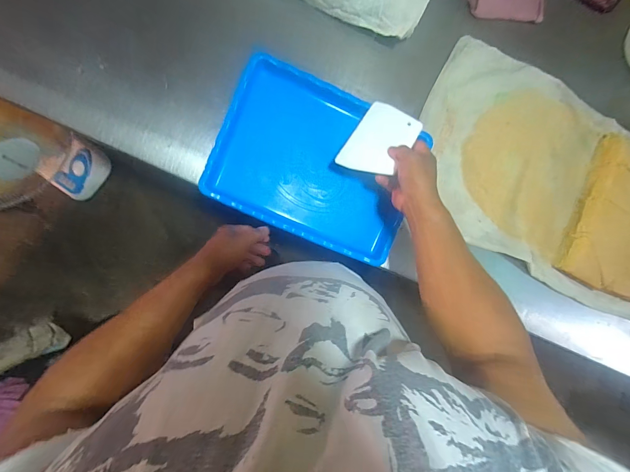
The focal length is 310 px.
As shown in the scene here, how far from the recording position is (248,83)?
1.862 ft

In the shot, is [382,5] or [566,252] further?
[566,252]

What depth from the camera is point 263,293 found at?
35.8cm

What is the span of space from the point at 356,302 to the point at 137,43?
0.593 metres

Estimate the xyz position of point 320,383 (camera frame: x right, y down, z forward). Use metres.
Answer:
(0.005, 0.119, 0.251)

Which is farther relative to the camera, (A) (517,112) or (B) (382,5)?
(A) (517,112)

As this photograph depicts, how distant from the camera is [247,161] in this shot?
23.43 inches

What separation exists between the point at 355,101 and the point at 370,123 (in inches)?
2.35

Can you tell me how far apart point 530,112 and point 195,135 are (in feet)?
2.317

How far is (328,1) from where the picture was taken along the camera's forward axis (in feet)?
1.933

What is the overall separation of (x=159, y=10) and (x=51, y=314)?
5.062 ft

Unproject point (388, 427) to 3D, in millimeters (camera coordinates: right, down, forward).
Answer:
(47, 124, 202)

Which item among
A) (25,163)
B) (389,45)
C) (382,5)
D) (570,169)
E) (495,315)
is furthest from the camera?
(25,163)

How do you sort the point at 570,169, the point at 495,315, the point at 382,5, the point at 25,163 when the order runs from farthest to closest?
the point at 25,163 → the point at 570,169 → the point at 382,5 → the point at 495,315

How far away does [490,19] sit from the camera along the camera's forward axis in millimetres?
677

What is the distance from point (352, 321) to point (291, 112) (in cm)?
42.3

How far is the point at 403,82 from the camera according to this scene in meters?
0.649

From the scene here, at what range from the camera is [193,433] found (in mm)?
190

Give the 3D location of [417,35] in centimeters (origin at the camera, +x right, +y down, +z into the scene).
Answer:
(21.1, -41.1, 64.3)

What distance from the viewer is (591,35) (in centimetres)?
77.0

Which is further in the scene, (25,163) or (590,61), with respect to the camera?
(25,163)

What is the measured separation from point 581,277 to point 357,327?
65.4 cm

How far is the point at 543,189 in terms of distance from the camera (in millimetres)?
705
